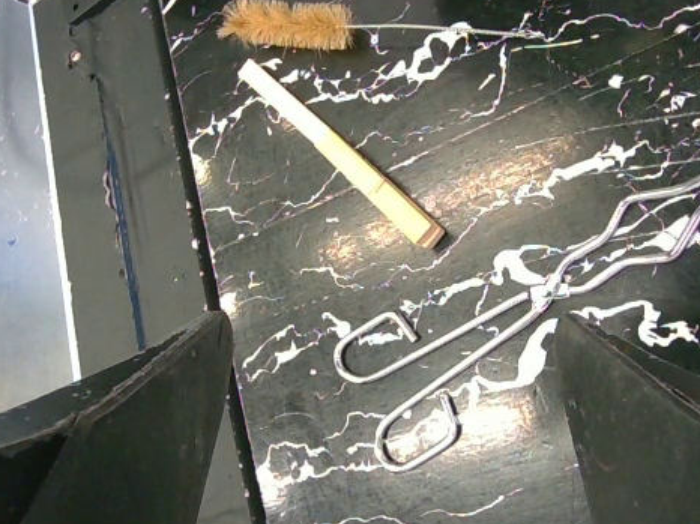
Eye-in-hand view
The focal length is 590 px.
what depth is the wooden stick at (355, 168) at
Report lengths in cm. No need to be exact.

32 cm

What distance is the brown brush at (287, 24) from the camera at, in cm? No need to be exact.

35 cm

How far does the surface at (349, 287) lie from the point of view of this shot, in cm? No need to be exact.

33 cm

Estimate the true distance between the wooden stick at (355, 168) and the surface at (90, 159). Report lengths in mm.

238 mm

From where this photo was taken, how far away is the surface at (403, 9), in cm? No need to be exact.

33 cm

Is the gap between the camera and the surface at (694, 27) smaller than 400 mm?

Yep

